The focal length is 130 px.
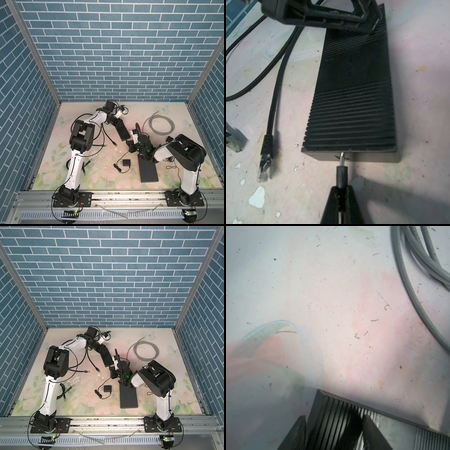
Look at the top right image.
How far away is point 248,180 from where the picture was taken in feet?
0.471

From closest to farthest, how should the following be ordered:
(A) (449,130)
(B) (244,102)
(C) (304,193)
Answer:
(A) (449,130), (C) (304,193), (B) (244,102)

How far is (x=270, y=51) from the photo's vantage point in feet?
0.872

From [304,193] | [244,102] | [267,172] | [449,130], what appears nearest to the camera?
[449,130]

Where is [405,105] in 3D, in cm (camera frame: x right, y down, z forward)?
(5.6, -0.4, 11.0)

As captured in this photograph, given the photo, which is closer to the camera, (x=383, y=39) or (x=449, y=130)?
(x=449, y=130)

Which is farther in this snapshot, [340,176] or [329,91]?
[329,91]

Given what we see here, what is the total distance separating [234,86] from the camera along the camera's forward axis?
0.263 meters

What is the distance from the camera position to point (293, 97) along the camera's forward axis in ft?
0.572

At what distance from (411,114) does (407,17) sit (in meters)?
0.116

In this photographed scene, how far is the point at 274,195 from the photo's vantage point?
0.123 m

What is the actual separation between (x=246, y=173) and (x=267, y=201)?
0.153ft

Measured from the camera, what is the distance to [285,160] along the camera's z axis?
0.443ft

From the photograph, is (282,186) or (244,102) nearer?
(282,186)

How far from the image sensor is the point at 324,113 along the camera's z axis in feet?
0.360

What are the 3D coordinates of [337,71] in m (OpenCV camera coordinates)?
(0.000, -0.035, 0.127)

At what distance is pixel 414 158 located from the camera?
3.57 inches

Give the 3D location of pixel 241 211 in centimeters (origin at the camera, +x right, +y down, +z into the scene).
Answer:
(-9.4, 9.1, 13.0)

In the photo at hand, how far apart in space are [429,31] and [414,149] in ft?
0.374

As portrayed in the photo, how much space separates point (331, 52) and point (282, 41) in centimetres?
17.4

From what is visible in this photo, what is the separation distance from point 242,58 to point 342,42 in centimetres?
28.3

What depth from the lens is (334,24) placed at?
4.46 inches

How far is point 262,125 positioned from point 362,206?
149 millimetres
